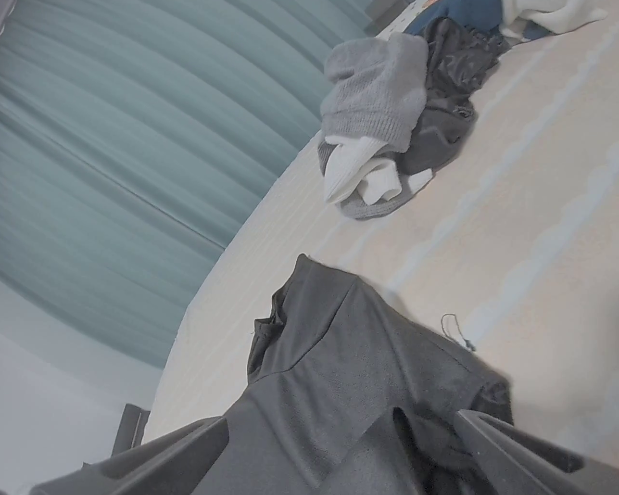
Question: Which is closest to the camera between the spot at pixel (245, 93) and the spot at pixel (549, 368)? Reply in plain English.
Answer: The spot at pixel (549, 368) is nearer the lens.

Question: Which is closer to the camera if you compare the spot at pixel (252, 190) and the spot at pixel (448, 411)? Reply in plain English.
Answer: I'd say the spot at pixel (448, 411).

Question: Out of the spot at pixel (394, 387) and the spot at pixel (431, 278), which one is the farther away? Reply in plain English.
Answer: The spot at pixel (431, 278) is further.

Question: Straight-line distance, the spot at pixel (431, 278) to the spot at pixel (315, 124)? Roughly is fine. Reply in plain English.
Answer: About 1434 millimetres apart.

